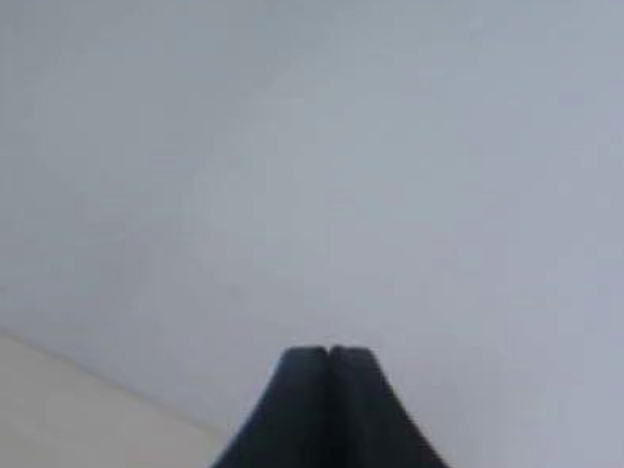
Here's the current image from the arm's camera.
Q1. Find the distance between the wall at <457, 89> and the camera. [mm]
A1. About 672 millimeters

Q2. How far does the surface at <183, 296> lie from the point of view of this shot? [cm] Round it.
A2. About 69 centimeters

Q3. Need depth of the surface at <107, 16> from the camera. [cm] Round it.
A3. About 62 centimeters

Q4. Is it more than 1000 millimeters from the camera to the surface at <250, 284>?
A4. Nope

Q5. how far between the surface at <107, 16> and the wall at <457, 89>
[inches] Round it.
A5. About 12 inches

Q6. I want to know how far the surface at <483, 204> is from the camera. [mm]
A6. About 707 millimeters

